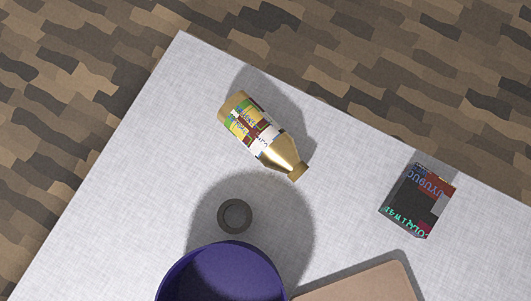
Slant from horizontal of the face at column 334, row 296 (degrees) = 0°
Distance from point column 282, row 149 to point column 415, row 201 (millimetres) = 186 mm
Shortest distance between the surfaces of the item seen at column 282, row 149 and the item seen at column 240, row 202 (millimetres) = 54 mm
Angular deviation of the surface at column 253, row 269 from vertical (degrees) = 90°
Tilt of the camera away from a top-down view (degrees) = 11°
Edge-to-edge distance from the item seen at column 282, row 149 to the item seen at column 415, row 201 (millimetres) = 112 mm
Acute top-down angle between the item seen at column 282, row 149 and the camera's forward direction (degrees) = 42°
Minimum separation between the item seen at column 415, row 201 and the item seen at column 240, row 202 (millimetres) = 173 mm
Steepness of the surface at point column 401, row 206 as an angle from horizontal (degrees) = 0°
